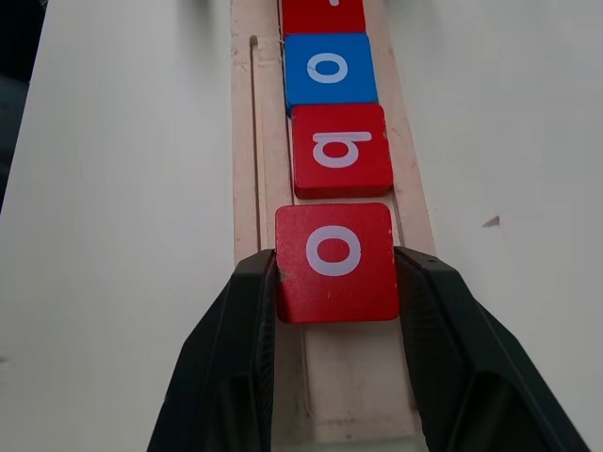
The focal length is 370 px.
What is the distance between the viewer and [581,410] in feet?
0.325

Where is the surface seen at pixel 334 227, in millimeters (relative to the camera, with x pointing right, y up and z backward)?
(10, 0, -92)

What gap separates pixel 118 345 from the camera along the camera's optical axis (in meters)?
0.106

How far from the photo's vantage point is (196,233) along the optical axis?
11.6 cm

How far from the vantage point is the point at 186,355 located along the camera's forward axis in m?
0.062

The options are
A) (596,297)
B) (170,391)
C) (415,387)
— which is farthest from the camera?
(596,297)

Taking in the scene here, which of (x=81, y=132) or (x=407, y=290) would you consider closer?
(x=407, y=290)

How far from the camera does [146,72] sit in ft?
0.446

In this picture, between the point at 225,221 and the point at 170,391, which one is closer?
the point at 170,391

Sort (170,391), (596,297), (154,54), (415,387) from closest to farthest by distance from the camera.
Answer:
(170,391) < (415,387) < (596,297) < (154,54)

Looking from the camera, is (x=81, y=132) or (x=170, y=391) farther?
(x=81, y=132)

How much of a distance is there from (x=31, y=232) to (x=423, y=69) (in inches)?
5.71

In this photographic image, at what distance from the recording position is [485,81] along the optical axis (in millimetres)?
134

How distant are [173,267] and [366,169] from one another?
65 mm

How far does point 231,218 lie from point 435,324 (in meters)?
0.070

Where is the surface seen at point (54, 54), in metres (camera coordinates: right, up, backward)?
(-0.093, 0.066, -0.140)

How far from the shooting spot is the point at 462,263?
0.112m

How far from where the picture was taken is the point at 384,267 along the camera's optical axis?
0.089 meters

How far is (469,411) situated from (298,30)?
0.400 feet

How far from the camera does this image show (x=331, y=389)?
0.313 feet

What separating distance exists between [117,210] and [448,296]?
101 millimetres

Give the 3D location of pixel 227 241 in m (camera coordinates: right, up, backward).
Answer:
(-0.021, -0.005, -0.114)
